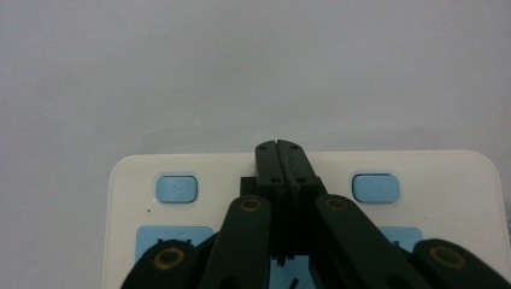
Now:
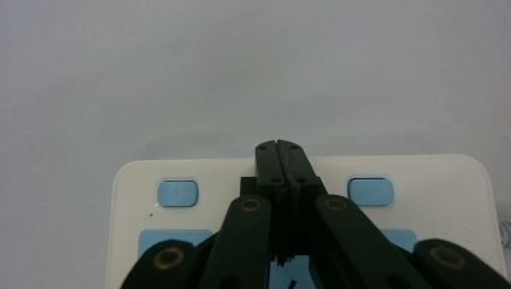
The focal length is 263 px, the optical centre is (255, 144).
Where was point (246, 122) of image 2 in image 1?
[247, 116]
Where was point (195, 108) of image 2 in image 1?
[195, 102]
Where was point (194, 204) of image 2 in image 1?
[194, 199]
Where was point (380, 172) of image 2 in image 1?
[385, 168]
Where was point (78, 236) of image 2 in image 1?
[74, 232]
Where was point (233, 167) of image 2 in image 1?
[233, 163]
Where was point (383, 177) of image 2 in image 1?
[389, 173]
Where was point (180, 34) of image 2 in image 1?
[179, 24]
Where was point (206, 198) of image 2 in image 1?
[206, 193]
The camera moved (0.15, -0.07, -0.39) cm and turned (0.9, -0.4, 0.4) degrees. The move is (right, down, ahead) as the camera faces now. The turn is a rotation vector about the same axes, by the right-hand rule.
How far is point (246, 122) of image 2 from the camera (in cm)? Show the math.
Same point in image 1: (247, 116)
Lens distortion: small
Corrected for the turn = (247, 116) rotated by (-0.9, 0.4, -0.4) degrees = (249, 120)
Disparity in x = 249 - 246 = 3 px, too small to triangulate
Depth by eye ≈ 15.3 cm
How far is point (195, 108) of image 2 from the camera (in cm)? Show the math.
Same point in image 1: (195, 102)
Lens distortion: small
Corrected for the turn = (195, 102) rotated by (-0.9, 0.4, -0.4) degrees = (197, 107)
Disparity in x = 197 - 195 = 2 px, too small to triangulate
Depth by eye ≈ 15.6 cm
